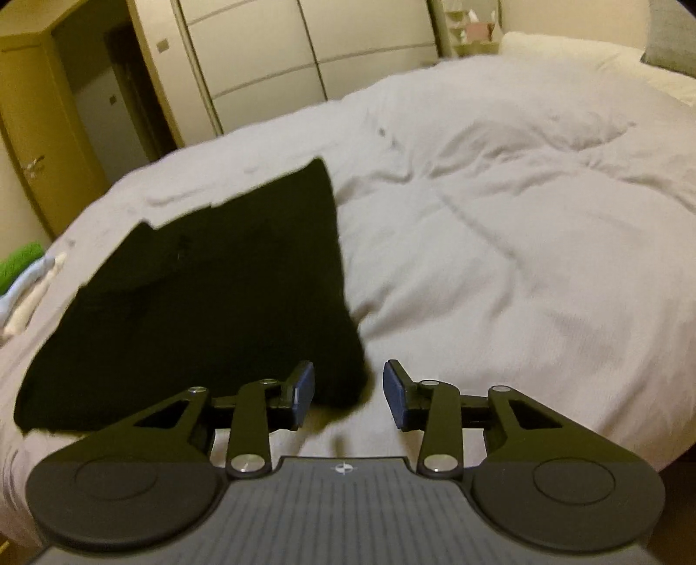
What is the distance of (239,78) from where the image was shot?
175.0 centimetres

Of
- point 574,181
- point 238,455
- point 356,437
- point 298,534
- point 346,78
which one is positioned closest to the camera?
point 298,534

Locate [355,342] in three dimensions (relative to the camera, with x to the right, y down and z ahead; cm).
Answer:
(0.4, 3.0, 21.3)

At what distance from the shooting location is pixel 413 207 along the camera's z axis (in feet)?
1.197

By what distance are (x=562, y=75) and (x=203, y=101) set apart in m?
2.141

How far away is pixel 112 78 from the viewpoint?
2.077 m

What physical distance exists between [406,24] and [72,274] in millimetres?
2320

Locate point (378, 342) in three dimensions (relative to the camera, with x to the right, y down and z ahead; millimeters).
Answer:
(20, 31, 217)

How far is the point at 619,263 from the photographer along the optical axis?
0.659ft

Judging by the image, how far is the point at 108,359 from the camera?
0.257 meters

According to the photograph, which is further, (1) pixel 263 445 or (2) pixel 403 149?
(2) pixel 403 149

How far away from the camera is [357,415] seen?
181 millimetres

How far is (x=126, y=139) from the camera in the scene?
2.569 m

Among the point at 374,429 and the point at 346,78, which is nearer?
the point at 374,429

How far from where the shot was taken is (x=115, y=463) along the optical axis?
48 millimetres

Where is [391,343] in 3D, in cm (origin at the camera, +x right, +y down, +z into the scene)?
(2.9, 3.1, 21.4)

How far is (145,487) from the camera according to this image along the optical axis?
0.142 ft

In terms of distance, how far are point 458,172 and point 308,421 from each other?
40.2 centimetres

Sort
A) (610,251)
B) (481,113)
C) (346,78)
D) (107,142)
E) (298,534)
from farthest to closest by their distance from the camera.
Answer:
1. (107,142)
2. (346,78)
3. (481,113)
4. (610,251)
5. (298,534)

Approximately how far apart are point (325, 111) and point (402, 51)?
133.3 cm

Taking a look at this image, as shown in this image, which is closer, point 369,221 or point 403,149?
point 369,221

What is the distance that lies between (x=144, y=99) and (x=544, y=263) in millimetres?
3883

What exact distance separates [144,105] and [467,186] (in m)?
3.724
